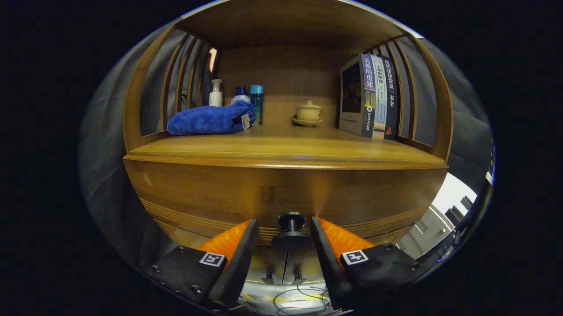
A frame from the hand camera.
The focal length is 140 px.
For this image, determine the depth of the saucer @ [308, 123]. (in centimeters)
Somewhere near 38.0 cm.
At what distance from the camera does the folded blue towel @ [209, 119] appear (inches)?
It's about 8.7 in away.
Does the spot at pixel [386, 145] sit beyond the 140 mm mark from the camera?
Yes
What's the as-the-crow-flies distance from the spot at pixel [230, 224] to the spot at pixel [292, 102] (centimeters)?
Best guess: 44.6 cm.
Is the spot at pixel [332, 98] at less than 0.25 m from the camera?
No
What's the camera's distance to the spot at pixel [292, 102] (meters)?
0.444 m, roughly.
